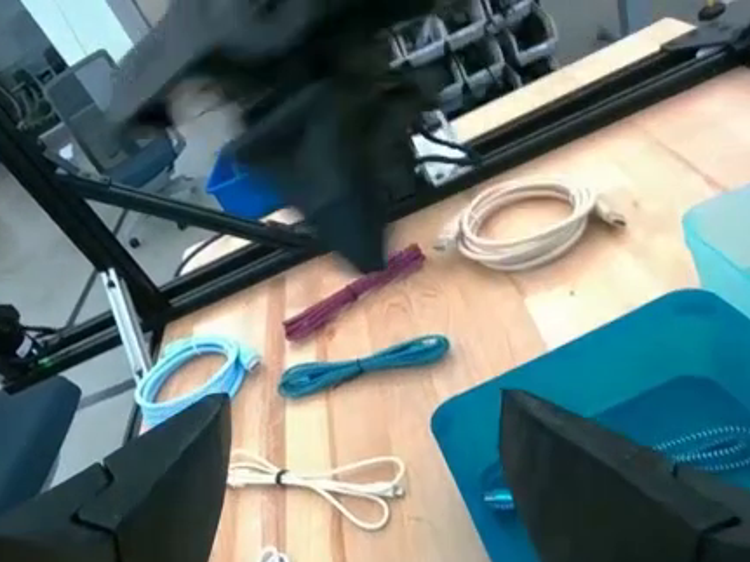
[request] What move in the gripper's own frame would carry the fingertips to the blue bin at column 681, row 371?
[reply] Right by 9.1 in; down by 4.1 in; forward by 9.1 in.
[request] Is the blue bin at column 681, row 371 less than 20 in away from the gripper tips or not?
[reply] Yes.
